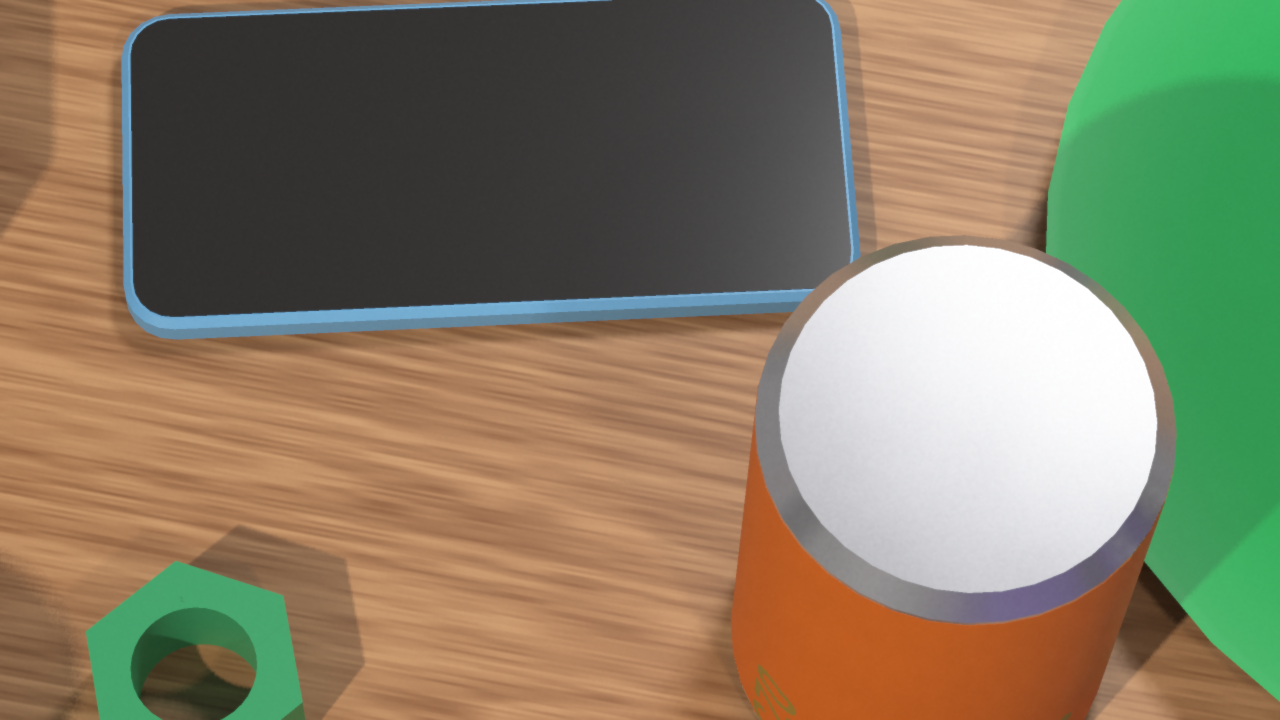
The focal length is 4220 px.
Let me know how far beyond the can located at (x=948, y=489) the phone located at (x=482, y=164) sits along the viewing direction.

13.8 cm.

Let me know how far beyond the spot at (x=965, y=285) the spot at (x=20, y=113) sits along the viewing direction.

13.3 cm.

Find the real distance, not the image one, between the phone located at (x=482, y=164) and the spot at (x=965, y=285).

15.4 cm.

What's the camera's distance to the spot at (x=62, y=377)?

85.5 cm.

